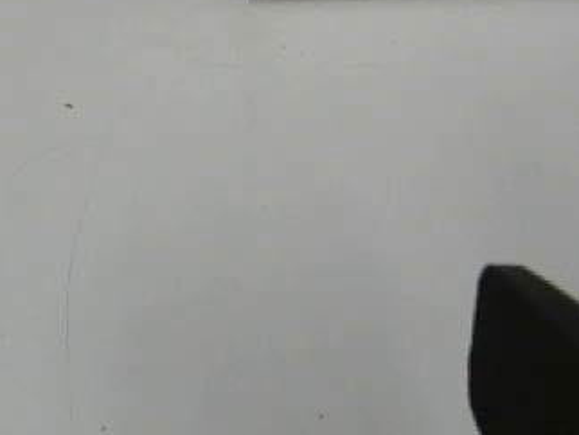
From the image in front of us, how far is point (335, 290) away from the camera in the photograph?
41.9 centimetres

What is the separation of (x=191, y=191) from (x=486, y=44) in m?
0.20

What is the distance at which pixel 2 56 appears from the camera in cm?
49.5

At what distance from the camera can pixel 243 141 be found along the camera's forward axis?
1.536 ft

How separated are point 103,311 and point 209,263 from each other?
0.06 m

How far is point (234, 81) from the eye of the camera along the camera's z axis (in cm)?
49.3

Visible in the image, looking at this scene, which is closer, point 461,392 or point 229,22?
point 461,392

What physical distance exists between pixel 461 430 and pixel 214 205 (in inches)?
5.99

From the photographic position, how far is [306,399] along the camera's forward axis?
387 mm

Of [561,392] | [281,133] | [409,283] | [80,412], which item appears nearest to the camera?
[561,392]

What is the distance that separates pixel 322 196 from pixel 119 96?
128 millimetres

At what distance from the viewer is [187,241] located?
0.43m

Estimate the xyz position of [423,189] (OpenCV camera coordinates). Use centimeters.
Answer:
(6.7, -1.4, 45.7)

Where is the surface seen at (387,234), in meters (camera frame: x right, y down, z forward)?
(0.047, 0.008, 0.440)

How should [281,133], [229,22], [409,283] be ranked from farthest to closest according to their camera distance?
1. [229,22]
2. [281,133]
3. [409,283]

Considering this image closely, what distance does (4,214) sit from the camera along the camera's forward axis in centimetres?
43.0

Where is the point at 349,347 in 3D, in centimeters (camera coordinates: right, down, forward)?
(2.6, 5.7, 40.2)

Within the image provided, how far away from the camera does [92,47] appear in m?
0.50

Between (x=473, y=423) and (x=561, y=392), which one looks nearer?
(x=561, y=392)

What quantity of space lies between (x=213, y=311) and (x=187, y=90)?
14.0 centimetres

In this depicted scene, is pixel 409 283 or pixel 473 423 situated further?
pixel 409 283

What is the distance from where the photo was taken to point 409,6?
0.54 m

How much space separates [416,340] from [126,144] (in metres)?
0.18
